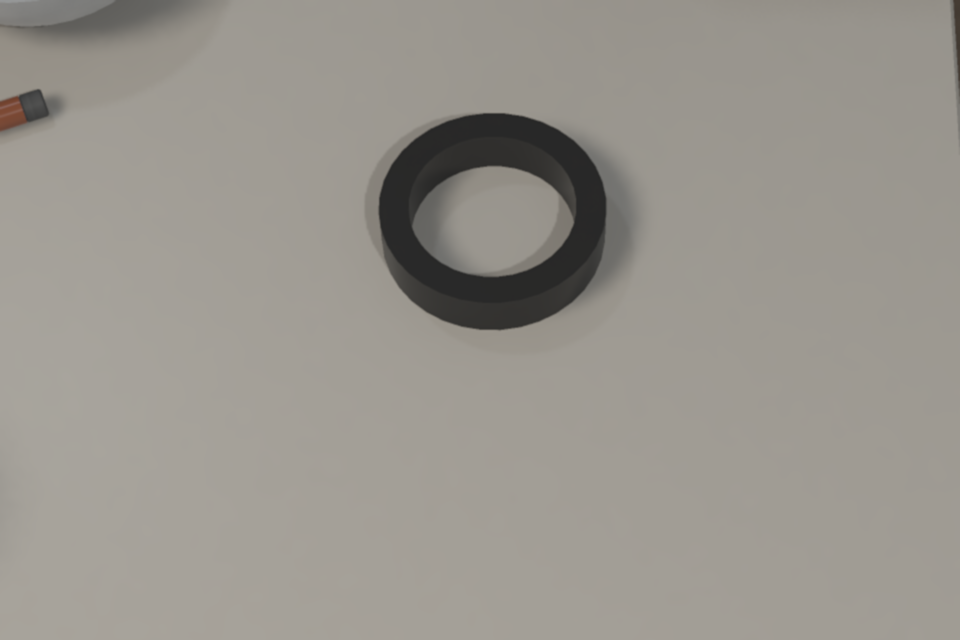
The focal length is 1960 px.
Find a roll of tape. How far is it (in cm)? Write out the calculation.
Pixel: (481, 150)
Edges: (379, 221), (605, 221)
Size in pixels = 605 - 379 = 226 px
Real size: about 10.2 cm
Depth = focal length * real size / size in pixels = 1960 * 10.2 / 226 = 88.5 cm
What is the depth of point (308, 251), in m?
0.906
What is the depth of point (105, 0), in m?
0.939
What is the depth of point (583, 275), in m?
0.879
